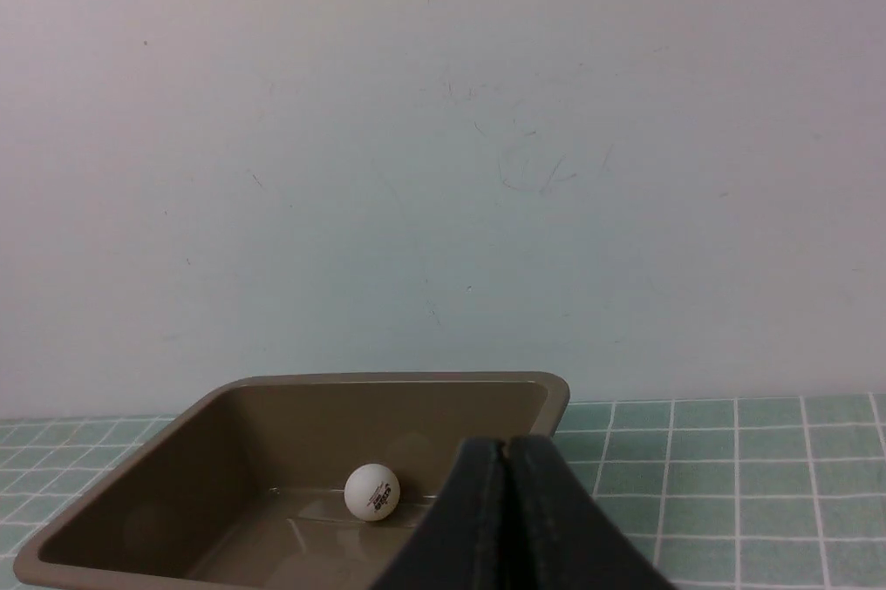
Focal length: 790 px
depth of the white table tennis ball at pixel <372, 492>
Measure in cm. Maybe 56.8 cm.
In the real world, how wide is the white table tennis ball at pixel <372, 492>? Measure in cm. I'd say 4.1 cm.
